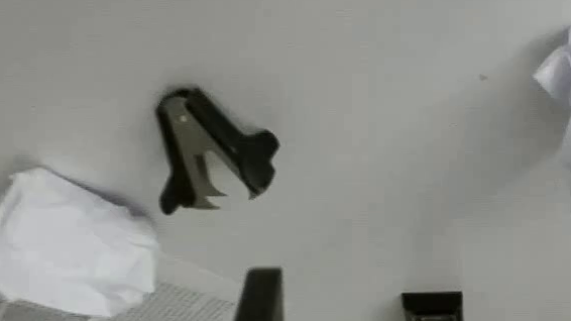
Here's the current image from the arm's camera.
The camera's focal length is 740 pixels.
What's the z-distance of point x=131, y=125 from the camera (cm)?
about 33.4 centimeters

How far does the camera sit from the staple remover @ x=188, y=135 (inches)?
about 12.2 inches

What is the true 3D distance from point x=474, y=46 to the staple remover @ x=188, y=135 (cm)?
about 12.1 centimeters

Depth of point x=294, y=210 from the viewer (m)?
about 0.377 meters

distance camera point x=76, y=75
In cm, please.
about 31.2 centimeters

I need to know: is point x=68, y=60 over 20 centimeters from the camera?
yes

